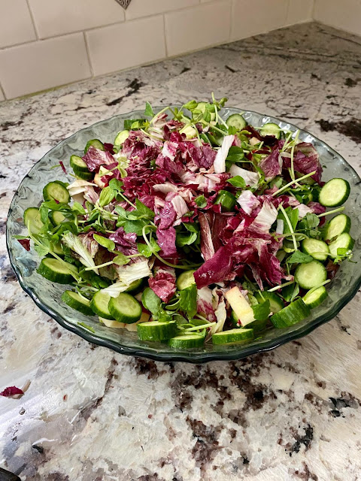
(1) If I'm looking through this camera, how far away is the small green leaf located at 189,300?
Solution: 0.60 m
(2) camera to point 170,285 distance pls
Solution: 0.62 m
(3) Estimate the true distance between the small green leaf located at 189,300 and the cucumber slice located at 232,336.
Solution: 0.06 m
(4) Could you figure out which of point 37,198 and the cucumber slice located at 232,336 is farther away?
Solution: point 37,198
